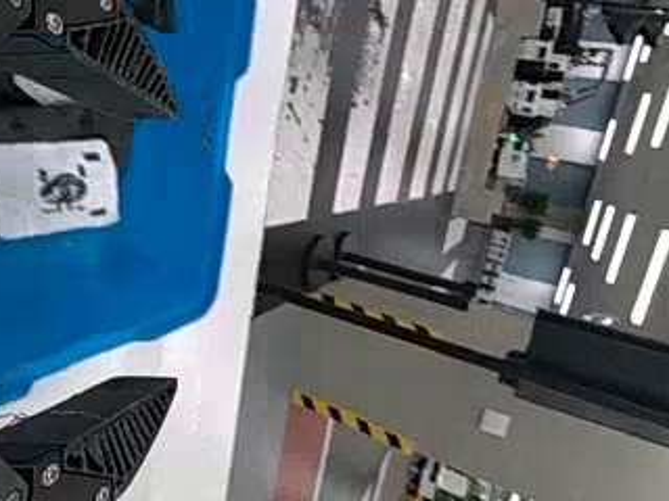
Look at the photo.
Check whether the distance from the camera to the labelled packet seen at column 57, row 191 is below 0.15 metres. nope
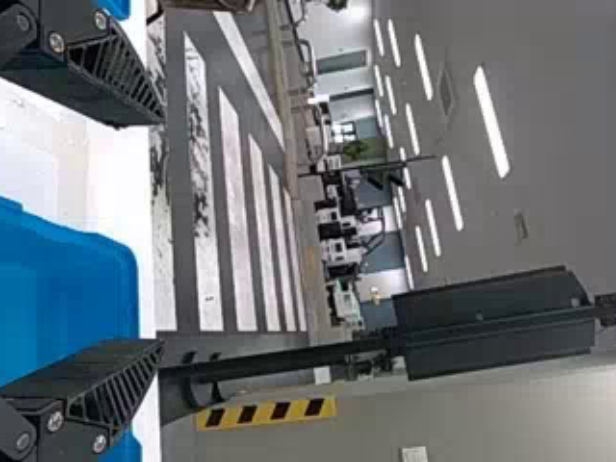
Check whether the distance from the camera to the spot at column 343, row 95 is below 4 metres. nope
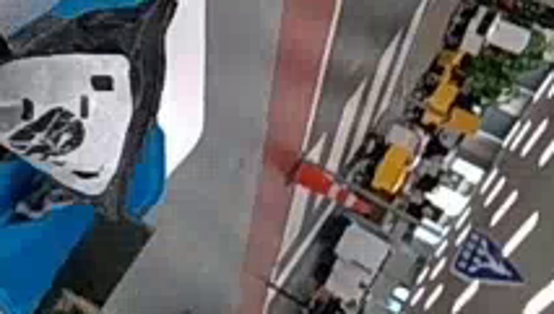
Check whether the distance from the camera to the spot at column 409, row 312 is below 20 metres. yep
